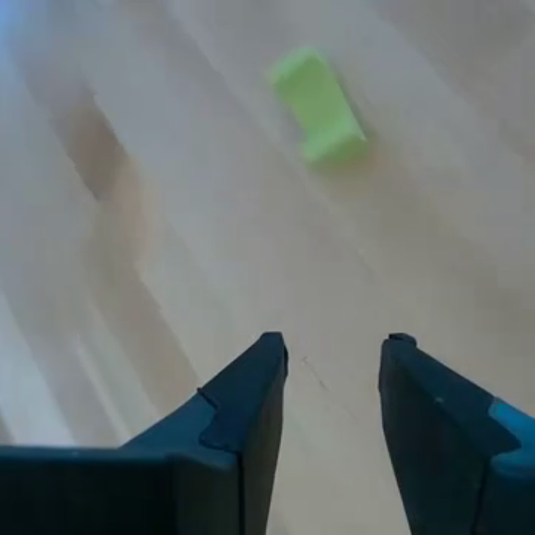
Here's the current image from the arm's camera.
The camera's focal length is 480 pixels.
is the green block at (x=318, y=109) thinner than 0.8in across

no

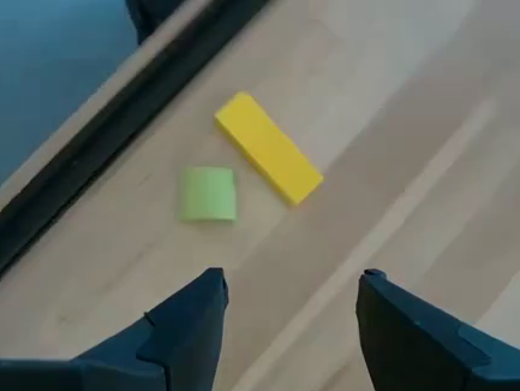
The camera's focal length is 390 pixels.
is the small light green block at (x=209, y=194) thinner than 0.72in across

no

